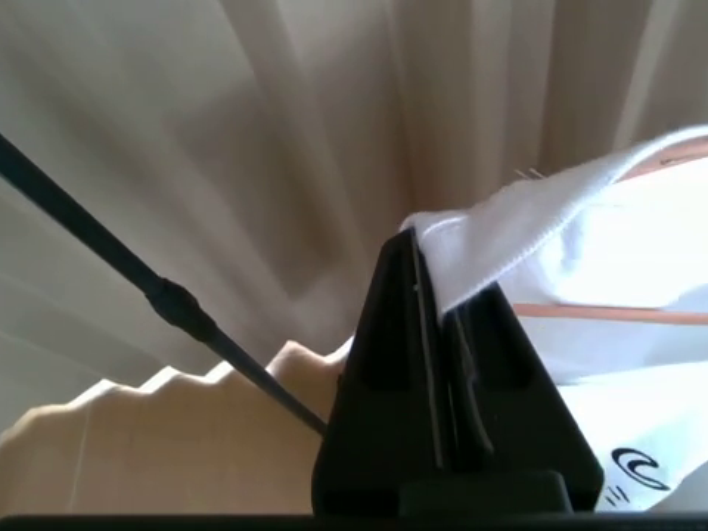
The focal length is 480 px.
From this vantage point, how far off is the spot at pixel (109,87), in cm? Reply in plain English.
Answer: 58.5 cm or so.
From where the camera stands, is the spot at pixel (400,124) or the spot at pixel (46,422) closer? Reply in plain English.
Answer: Closer: the spot at pixel (400,124)
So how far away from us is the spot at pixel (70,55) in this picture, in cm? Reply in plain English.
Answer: 54.7 cm from the camera.
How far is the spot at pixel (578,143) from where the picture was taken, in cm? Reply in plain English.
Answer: It's about 73.9 cm away.
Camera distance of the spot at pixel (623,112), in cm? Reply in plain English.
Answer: Approximately 67.3 cm.
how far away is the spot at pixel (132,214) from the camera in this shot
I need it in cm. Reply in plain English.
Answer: Roughly 76.9 cm.
